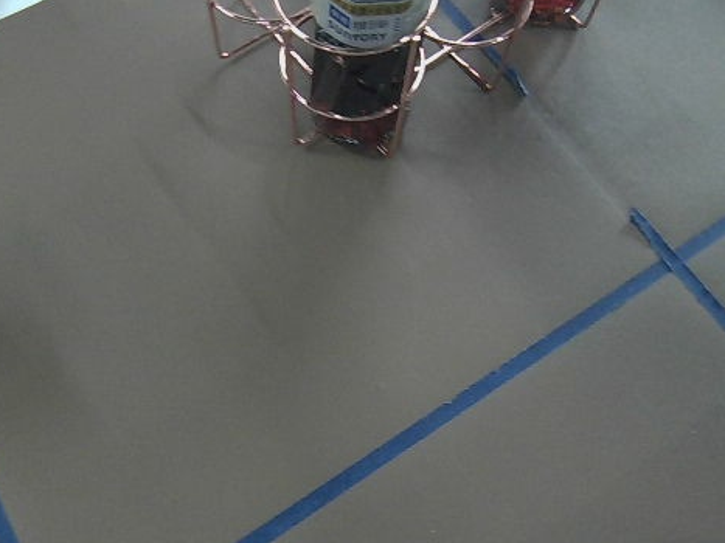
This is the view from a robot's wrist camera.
Input: If I'm looking through this camera, how far away is the spot at pixel (346, 19)?
Output: 37.2 centimetres
Input: Tell me the distance from the viewpoint to the spot at pixel (556, 422).
Output: 40.6 centimetres
Input: Tell me the distance from the viewpoint to the spot at pixel (497, 75).
Output: 49.3 centimetres
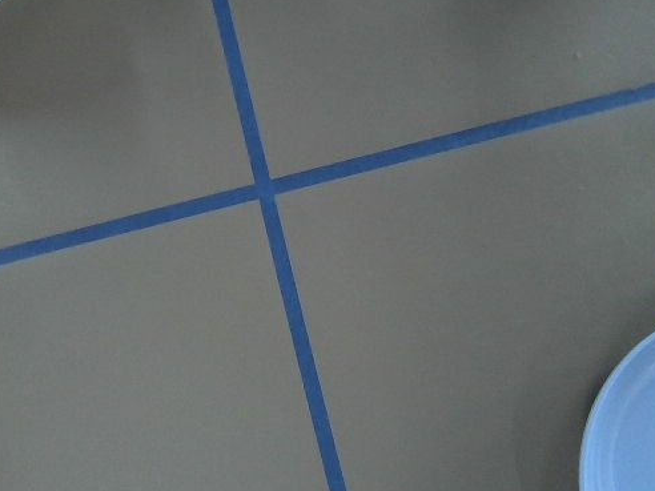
Input: If I'm looking through this camera, how far away is the spot at pixel (71, 458)?
Output: 36.9 centimetres
Input: Tell me the distance from the viewpoint to the spot at pixel (623, 487).
Output: 37.7 centimetres
Input: Tell me the distance from the viewpoint to the spot at pixel (48, 324).
Output: 37.4 centimetres
